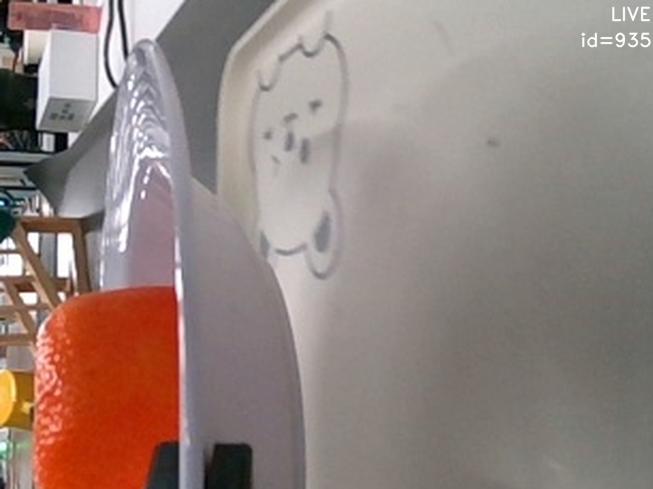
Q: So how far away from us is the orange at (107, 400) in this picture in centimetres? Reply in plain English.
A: Close to 18.7 cm.
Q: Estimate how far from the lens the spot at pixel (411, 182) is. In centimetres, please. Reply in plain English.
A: That's 24.8 cm.
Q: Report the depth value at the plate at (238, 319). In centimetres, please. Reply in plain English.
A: Maybe 17.4 cm.
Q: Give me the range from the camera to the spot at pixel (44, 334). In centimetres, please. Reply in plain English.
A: It's 20.7 cm away.
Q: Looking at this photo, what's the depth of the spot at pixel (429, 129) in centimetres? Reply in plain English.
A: It's 23.8 cm away.
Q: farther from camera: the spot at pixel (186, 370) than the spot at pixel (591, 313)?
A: No
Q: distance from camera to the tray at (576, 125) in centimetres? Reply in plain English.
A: I'd say 18.3 cm.
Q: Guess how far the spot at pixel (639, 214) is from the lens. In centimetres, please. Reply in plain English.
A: Depth: 16.6 cm.
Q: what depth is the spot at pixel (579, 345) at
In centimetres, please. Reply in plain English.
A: The camera is 18.1 cm from the spot at pixel (579, 345).
